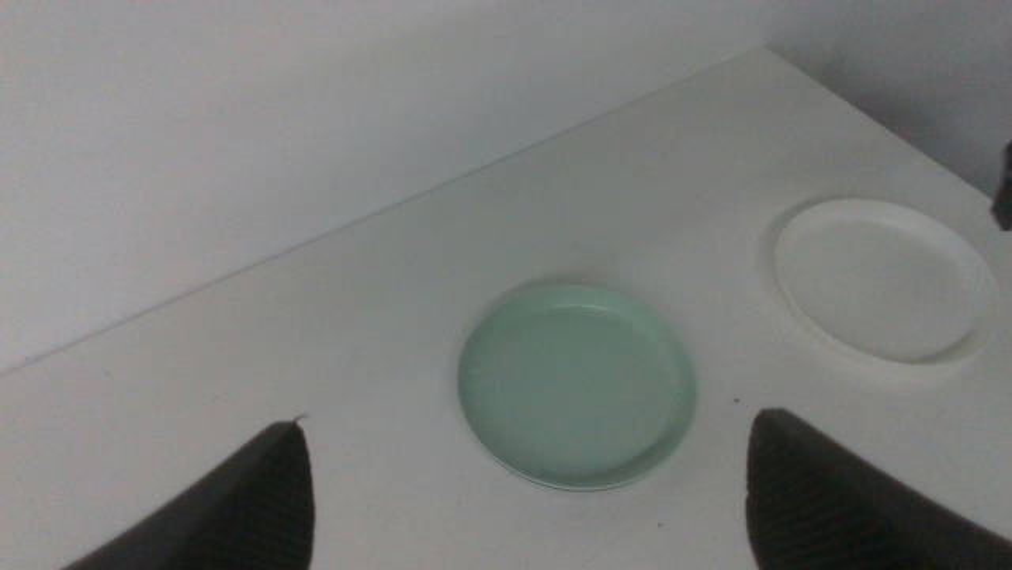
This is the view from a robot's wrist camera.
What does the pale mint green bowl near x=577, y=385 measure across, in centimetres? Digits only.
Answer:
18.5
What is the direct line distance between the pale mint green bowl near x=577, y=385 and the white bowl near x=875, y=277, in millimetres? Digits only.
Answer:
284
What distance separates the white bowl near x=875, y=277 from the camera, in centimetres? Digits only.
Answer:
63.0
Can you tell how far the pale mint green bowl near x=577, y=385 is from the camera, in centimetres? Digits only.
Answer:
57.8
